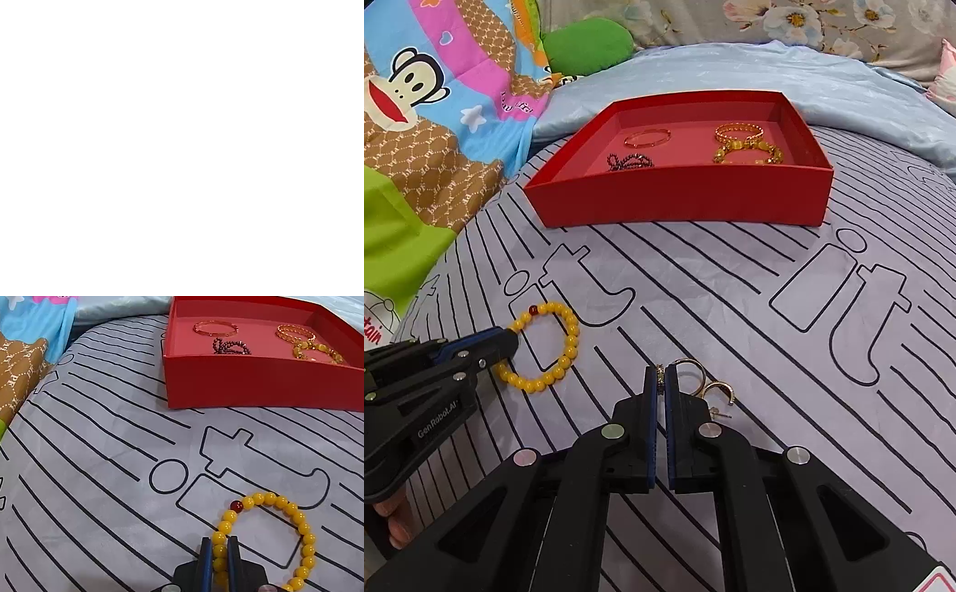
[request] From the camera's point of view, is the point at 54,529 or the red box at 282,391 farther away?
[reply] the red box at 282,391
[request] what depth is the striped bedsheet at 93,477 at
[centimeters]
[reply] 15.9 cm
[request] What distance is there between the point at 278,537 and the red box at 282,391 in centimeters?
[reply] 11.7 cm
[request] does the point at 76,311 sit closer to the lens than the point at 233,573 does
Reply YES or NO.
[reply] NO
